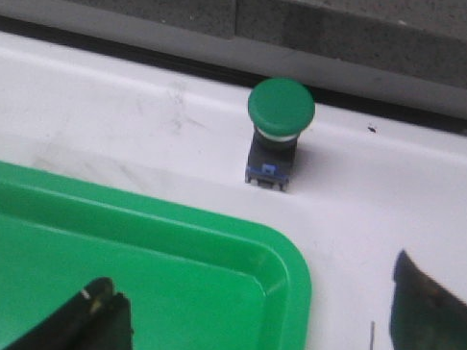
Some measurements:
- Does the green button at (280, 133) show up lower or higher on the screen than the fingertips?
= higher
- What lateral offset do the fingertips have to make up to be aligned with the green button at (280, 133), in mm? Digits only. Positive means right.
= +14
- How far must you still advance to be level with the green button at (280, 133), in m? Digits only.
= 0.154
